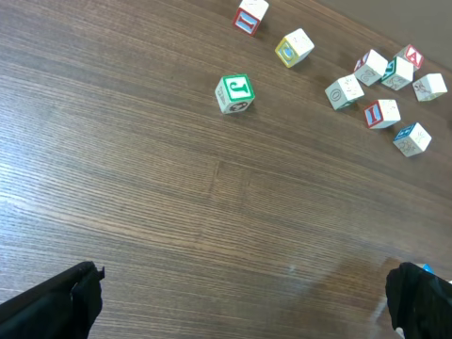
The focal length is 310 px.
* **left or right from the jaws to the green-faced cube located at (235, 97):** left
* **remaining stroke from fingertips to the green-faced cube located at (235, 97):** 9.7 in
